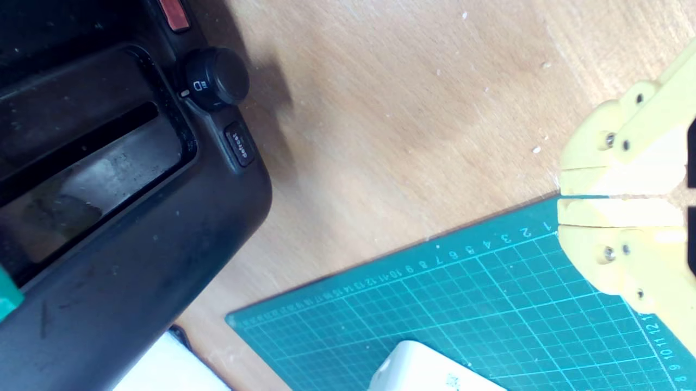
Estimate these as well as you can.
Input: How far does the spot at [398, 101] lie from the point of view of this shot (cm)?
Output: approximately 25.4 cm
Input: Depth-wise, which is further back, the spot at [586, 82] or the spot at [391, 283]?
Output: the spot at [391, 283]
Input: How far do you reckon the spot at [391, 283] is from the spot at [160, 73] (cm)?
Output: approximately 23.5 cm
Input: Which is farther away in this picture, the spot at [518, 34] or the spot at [367, 63]?
Output: the spot at [367, 63]
Input: I'm checking: the spot at [160, 73] further than 9 cm from the camera?
Output: yep
Input: What's the camera's distance to the spot at [96, 79] (cm)?
Output: approximately 18.1 cm
Input: Estimate how far the spot at [96, 79] lies from the spot at [586, 82] in the physical scene. Measure in cm.
Output: approximately 23.5 cm
